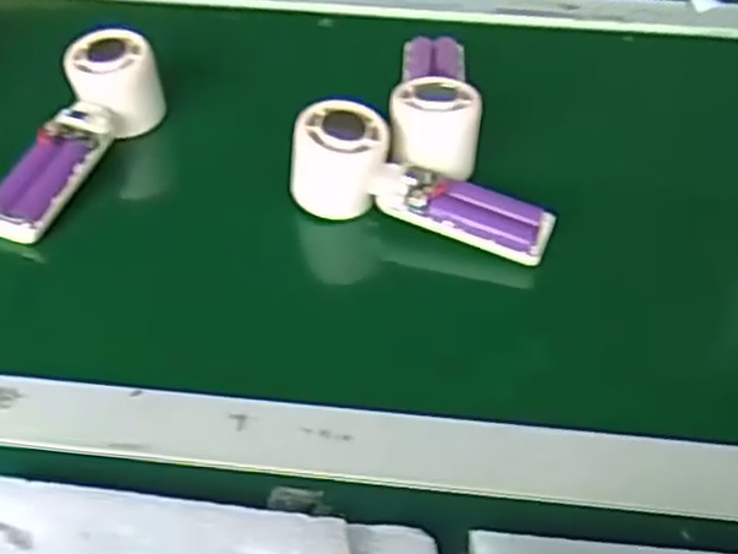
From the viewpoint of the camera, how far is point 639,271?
836 millimetres

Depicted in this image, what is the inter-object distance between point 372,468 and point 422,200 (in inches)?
6.83

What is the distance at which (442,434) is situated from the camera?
1.350 feet

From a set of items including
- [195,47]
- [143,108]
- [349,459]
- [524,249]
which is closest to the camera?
[349,459]

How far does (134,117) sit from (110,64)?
0.124ft

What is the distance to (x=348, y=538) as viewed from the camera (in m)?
0.36

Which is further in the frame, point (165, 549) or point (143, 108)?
point (143, 108)

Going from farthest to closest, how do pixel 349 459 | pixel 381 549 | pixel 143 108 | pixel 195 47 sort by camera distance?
pixel 195 47 > pixel 143 108 > pixel 349 459 > pixel 381 549

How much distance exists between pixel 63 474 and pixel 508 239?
0.28 m

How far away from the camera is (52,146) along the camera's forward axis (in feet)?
1.74

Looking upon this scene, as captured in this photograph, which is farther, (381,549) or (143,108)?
(143,108)

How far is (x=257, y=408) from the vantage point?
0.42 metres

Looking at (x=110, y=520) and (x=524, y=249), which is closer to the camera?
(x=110, y=520)

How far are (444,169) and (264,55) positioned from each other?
0.23 metres

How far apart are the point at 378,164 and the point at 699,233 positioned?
44.1 centimetres

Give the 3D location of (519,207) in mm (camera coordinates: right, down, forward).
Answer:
(93, -43, 505)

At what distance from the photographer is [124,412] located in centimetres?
42.0

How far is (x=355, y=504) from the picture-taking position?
38.7 centimetres

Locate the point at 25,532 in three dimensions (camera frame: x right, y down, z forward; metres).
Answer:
(-0.153, 0.113, 0.364)

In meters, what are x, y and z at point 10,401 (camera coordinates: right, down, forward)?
(-0.186, 0.064, 0.425)

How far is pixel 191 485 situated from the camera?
39.1 cm

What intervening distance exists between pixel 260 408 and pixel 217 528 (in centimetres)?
7.3

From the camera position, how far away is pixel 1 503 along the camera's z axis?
37.4cm
